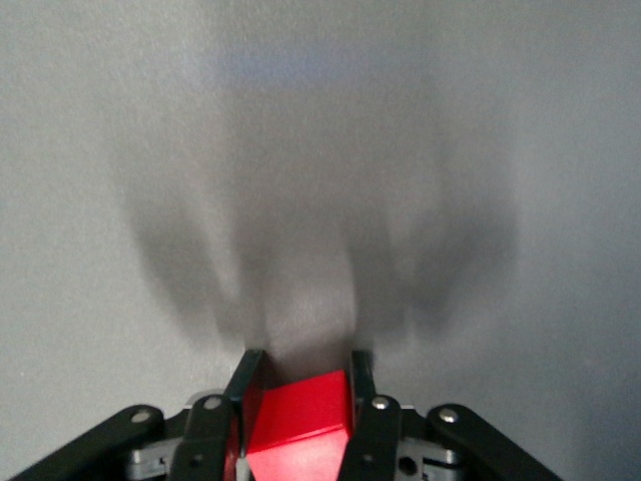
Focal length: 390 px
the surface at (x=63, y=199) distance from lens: 134 mm
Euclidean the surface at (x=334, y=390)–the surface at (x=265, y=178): 80 mm
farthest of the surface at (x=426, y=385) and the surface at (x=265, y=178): The surface at (x=426, y=385)
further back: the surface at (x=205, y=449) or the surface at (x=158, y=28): The surface at (x=158, y=28)
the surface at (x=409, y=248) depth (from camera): 145 mm
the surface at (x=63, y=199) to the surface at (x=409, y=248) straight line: 125 mm
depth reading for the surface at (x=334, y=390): 140 mm
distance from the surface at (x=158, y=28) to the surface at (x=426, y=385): 163 mm
